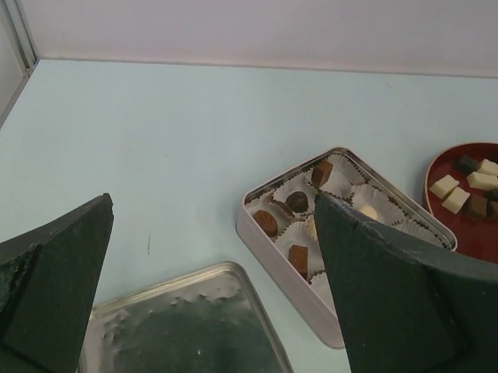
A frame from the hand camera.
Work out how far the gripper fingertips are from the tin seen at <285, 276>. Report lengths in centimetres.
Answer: 24.8 centimetres
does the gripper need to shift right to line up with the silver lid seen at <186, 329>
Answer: No
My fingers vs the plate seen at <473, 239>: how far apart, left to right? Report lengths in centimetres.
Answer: 33.1 centimetres right
